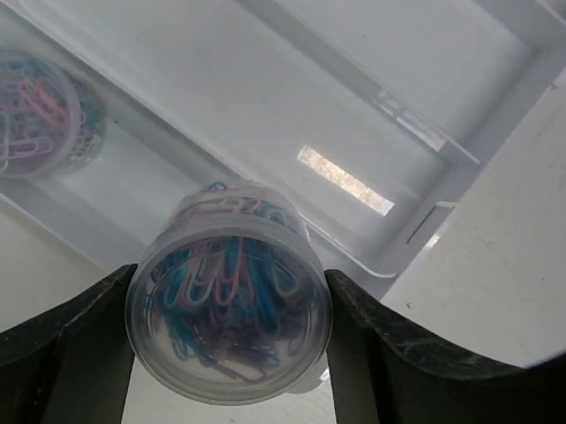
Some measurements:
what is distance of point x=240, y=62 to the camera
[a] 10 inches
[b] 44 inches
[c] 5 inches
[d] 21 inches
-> a
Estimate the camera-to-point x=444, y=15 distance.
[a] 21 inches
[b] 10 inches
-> b
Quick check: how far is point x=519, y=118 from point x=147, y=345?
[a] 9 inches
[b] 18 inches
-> a
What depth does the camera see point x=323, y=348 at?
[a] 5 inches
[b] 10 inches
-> a
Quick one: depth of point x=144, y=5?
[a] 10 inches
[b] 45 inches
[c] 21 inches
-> a
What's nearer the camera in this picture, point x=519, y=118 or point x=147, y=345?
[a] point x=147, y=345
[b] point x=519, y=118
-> a
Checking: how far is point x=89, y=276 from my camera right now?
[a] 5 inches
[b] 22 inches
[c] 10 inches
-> c
